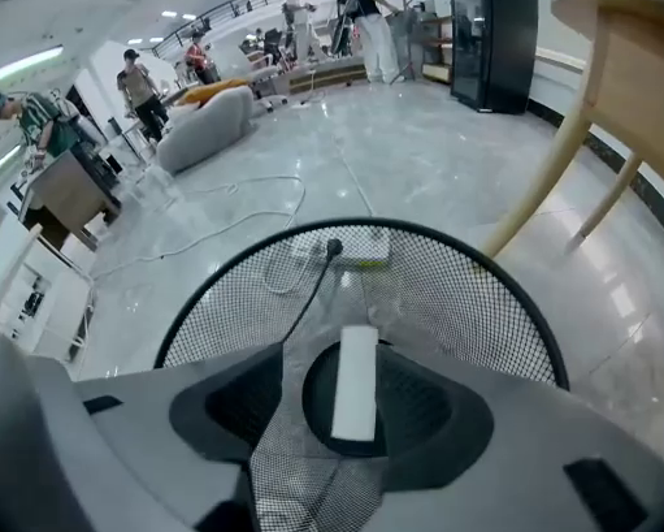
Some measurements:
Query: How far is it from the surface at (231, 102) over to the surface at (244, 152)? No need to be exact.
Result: Approx. 17 in.
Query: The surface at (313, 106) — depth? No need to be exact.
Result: Approx. 53 in.
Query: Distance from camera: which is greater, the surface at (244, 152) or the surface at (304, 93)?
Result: The surface at (304, 93).
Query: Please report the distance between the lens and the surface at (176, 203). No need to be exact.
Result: Approx. 34 in.
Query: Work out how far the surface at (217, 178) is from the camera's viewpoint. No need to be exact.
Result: Approx. 34 in.
